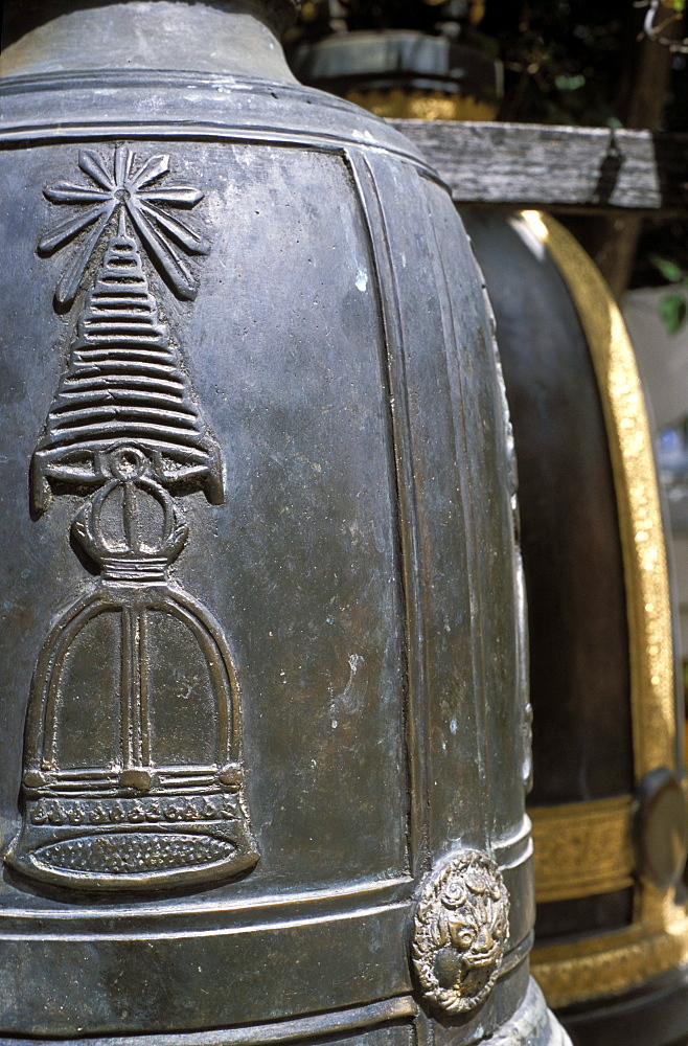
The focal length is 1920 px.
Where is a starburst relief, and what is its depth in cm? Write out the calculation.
Position in the image: (130, 208)
Edges: (50, 202), (203, 240)
Size in the image = √((203 − 50)² + (240 − 202)²) = 158 px
Actual size ≈ 9.7 cm
Distance from the camera = focal length × actual size / size in the image = 1920 × 9.7 / 158 = 117.9 cm
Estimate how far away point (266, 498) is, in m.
1.174
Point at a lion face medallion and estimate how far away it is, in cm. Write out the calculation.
Position in the image: (460, 932)
Edges: (450, 1012), (473, 850)
Size in the image = √((473 − 450)² + (1012 − 850)²) = 164 px
Actual size ≈ 10.2 cm
Distance from the camera = focal length × actual size / size in the image = 1920 × 10.2 / 164 = 119.4 cm
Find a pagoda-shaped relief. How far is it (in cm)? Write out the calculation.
Position in the image: (131, 622)
Edges: (120, 146), (136, 884)
Size in the image = √((136 − 120)² + (884 − 146)²) = 738 px
Actual size ≈ 44.2 cm
Distance from the camera = focal length × actual size / size in the image = 1920 × 44.2 / 738 = 115.0 cm
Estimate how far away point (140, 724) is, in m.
1.149
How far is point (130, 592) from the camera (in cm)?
115.2
